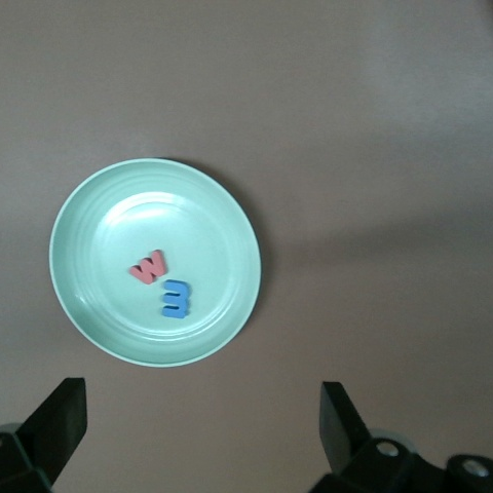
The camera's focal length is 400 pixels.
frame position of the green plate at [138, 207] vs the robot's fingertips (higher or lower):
Higher.
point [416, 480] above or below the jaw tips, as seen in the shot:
Below.
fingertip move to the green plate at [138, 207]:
Left: 7.7 cm; up: 8.4 cm; forward: 22.4 cm.
